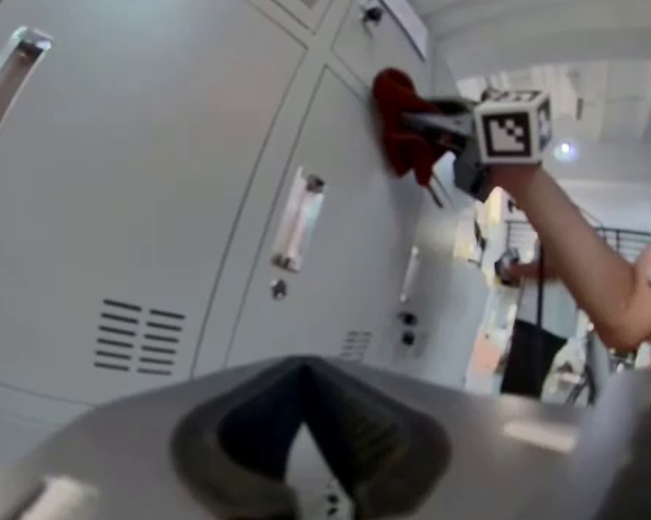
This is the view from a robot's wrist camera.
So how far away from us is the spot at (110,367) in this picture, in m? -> 0.130 m
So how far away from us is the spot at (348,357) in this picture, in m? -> 0.343 m
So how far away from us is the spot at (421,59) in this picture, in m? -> 0.414 m
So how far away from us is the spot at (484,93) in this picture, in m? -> 0.220 m
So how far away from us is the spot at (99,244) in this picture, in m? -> 0.118 m
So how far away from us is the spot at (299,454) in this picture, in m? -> 0.309 m
